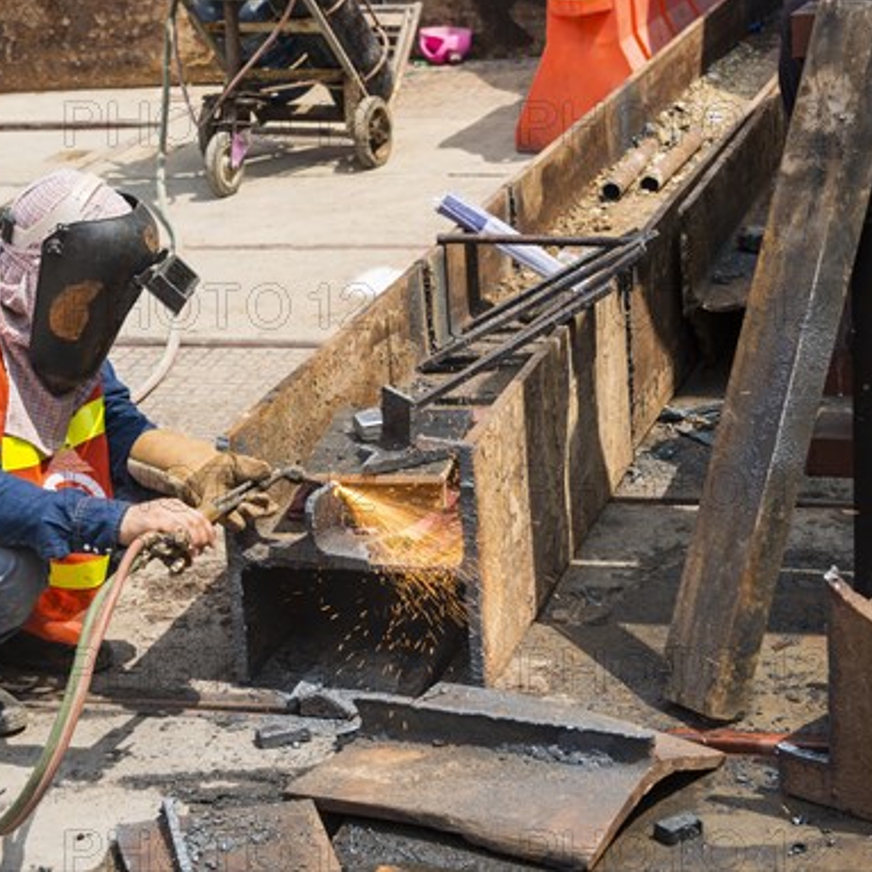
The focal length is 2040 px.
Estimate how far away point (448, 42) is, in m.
13.883
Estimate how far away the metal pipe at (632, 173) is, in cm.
828.9
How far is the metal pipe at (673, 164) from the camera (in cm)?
854.7
